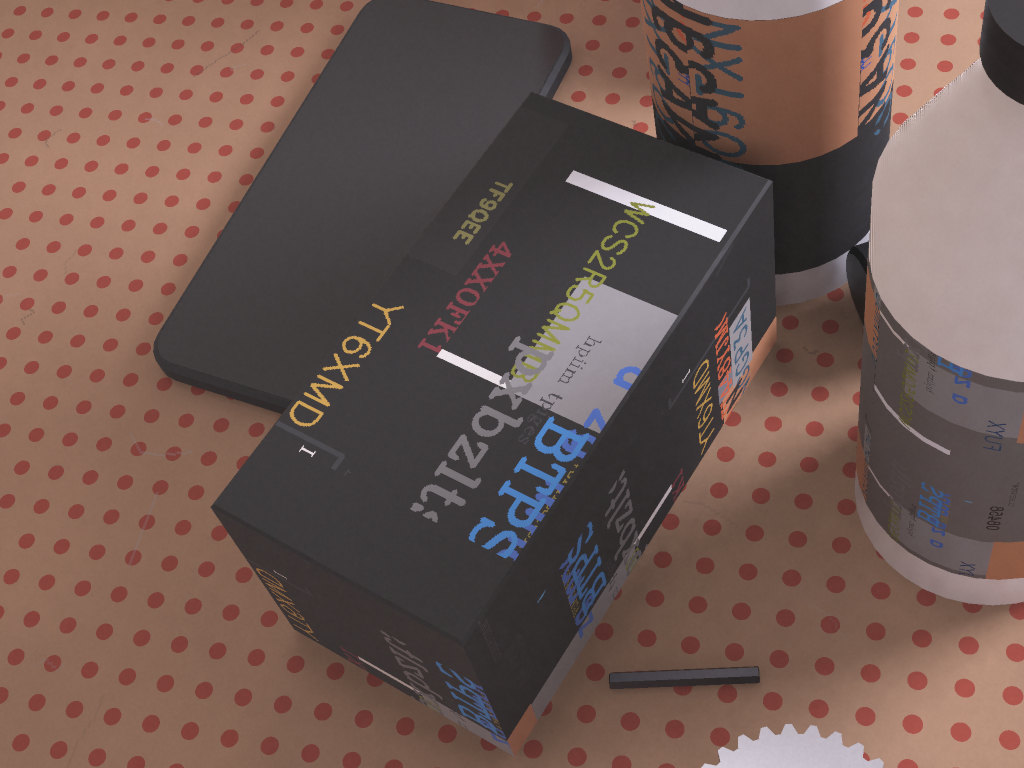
1. Which of the surface at (843, 202) and the phone @ (352, 190) is at the greater distance from the camera?
the phone @ (352, 190)
2. Distance of the box @ (513, 414) from camera < 0.1 m?
no
3. Which one's nearer, the surface at (602, 187) or the surface at (983, 351)?
the surface at (983, 351)
4. Please tell me the depth of the surface at (587, 559) as seen from the camera. I need it in m.
roughly 0.370 m
5. How far is the surface at (615, 388) from where the picture was taken (m)?
roughly 0.351 m
6. camera to the surface at (381, 755) distance pls
I need it in m.
roughly 0.389 m
7. Please verify whether the lens is less than 0.2 m from the surface at (26, 756).
no
8. what is distance between the surface at (381, 755) and the box @ (513, 414)
I need it in m.
roughly 0.099 m
